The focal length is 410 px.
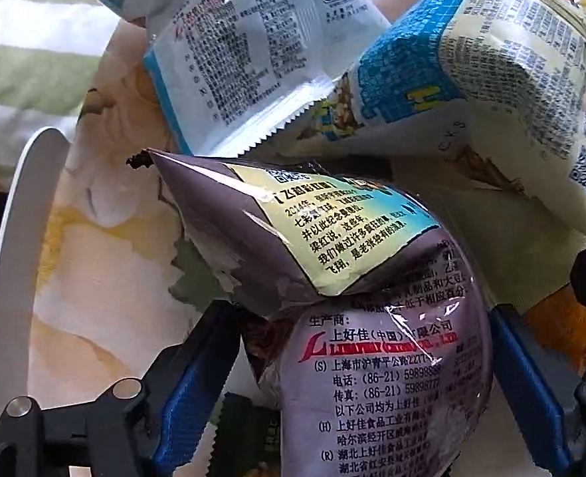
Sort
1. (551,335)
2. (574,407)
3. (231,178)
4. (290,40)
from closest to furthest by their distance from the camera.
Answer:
(574,407) < (231,178) < (551,335) < (290,40)

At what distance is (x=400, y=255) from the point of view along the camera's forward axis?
0.284 ft

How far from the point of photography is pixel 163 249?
0.155m

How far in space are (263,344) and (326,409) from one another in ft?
0.094

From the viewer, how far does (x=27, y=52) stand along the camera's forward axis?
37.4cm

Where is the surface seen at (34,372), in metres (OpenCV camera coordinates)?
(-0.103, 0.053, 0.131)

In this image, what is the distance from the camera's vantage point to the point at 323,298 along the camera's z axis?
0.269 ft

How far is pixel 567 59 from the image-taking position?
0.082 m

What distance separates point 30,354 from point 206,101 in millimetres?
117

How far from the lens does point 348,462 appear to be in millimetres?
74

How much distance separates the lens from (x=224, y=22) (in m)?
0.116

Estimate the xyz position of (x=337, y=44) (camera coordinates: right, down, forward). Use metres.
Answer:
(0.015, -0.074, 0.143)

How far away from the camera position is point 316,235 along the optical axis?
0.272 ft

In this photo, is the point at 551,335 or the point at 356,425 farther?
the point at 551,335

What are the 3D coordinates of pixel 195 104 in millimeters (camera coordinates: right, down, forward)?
(-31, -41, 120)

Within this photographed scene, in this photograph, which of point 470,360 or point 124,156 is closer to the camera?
point 470,360

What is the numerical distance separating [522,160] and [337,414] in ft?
0.249

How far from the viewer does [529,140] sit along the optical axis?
0.282 ft

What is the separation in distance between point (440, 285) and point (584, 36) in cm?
8.6

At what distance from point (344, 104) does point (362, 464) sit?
3.91 inches

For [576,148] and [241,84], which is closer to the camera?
[576,148]

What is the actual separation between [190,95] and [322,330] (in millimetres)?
83

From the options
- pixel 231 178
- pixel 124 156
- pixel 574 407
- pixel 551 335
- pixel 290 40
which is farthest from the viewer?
pixel 124 156
